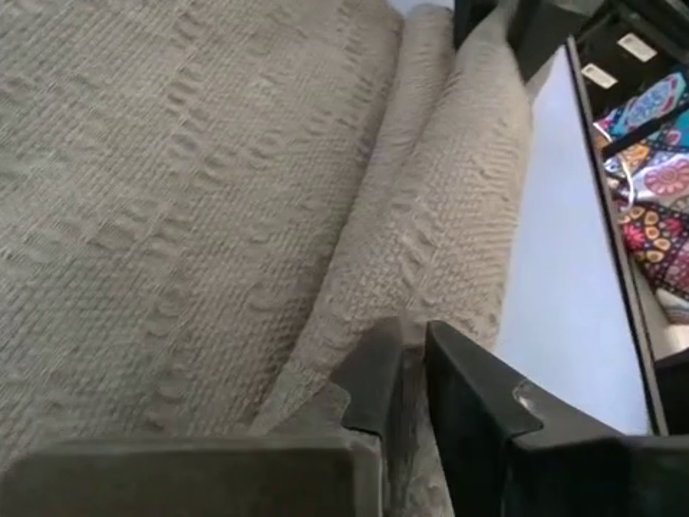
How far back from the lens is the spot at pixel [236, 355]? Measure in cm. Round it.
The spot at pixel [236, 355] has a depth from the camera of 12 centimetres.

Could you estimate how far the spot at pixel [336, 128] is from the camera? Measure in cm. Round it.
In camera coordinates, the spot at pixel [336, 128] has a depth of 17 centimetres.

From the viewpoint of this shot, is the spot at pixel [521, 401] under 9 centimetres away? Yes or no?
Yes

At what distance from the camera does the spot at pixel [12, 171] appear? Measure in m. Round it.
The distance between the lens and the spot at pixel [12, 171] is 0.11 metres.

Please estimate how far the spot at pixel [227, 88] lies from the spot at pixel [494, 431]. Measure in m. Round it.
The distance of the spot at pixel [227, 88] from the spot at pixel [494, 431] is about 0.13 metres.

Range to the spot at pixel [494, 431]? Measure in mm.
The spot at pixel [494, 431] has a depth from the camera of 61 millimetres.

